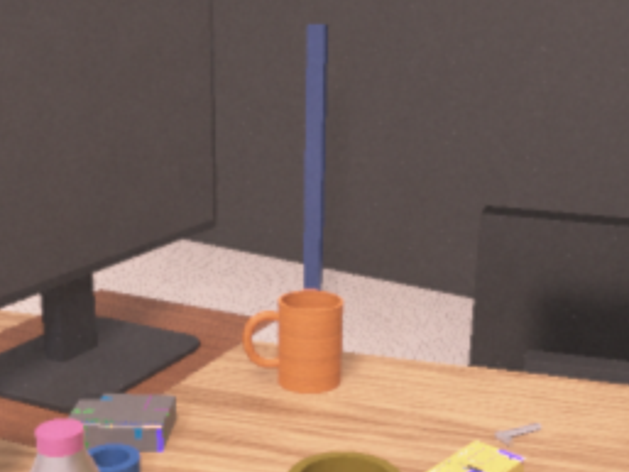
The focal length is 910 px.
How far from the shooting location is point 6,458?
0.800 m

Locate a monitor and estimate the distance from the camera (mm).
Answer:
(11, 138), 868 mm

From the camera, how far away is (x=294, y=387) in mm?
939

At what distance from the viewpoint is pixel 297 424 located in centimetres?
86.9

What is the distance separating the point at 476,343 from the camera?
8.448 ft

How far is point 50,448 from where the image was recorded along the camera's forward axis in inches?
23.50

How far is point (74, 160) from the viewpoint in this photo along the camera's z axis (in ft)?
3.108

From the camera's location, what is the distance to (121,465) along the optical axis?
2.462ft
